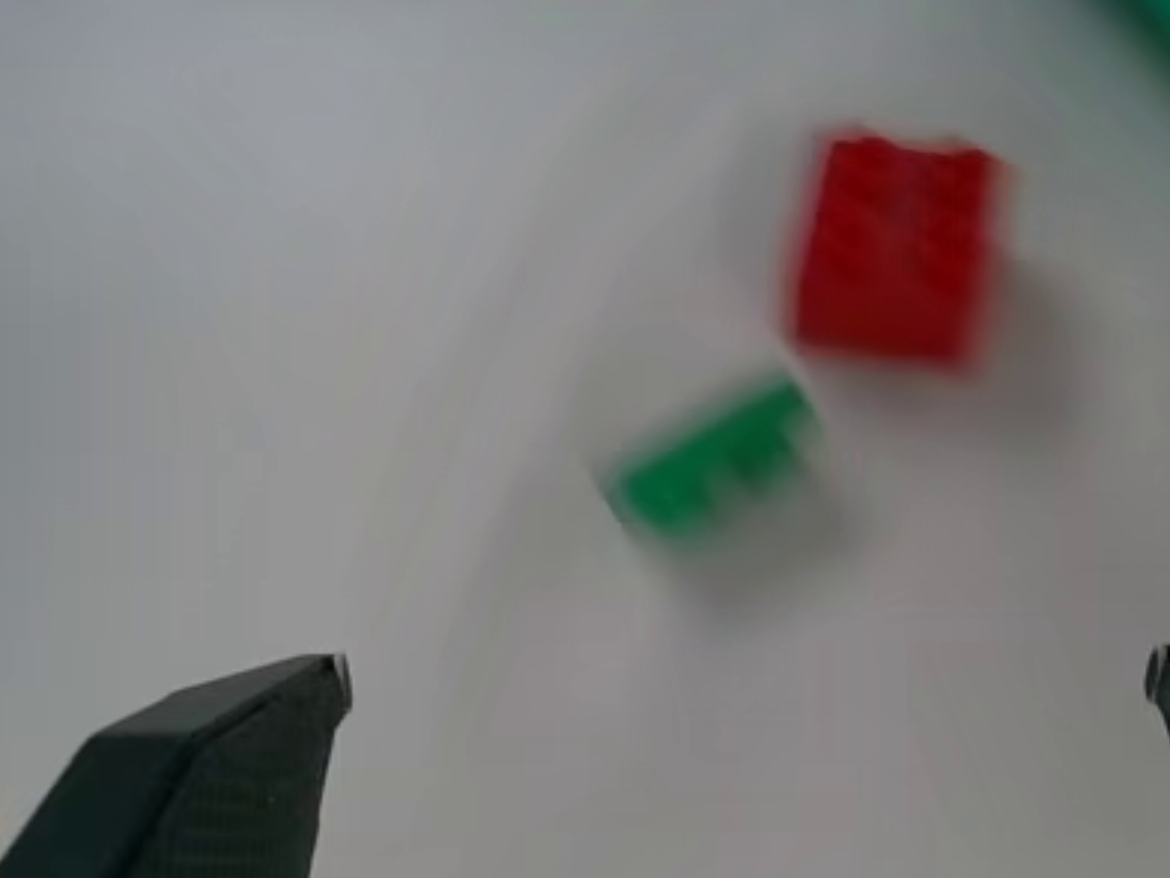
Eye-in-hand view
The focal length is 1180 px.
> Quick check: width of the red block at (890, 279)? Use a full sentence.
The real-world width of the red block at (890, 279) is close to 3.1 centimetres.
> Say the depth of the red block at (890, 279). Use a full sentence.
From the lens, the red block at (890, 279) is about 19.2 centimetres away.
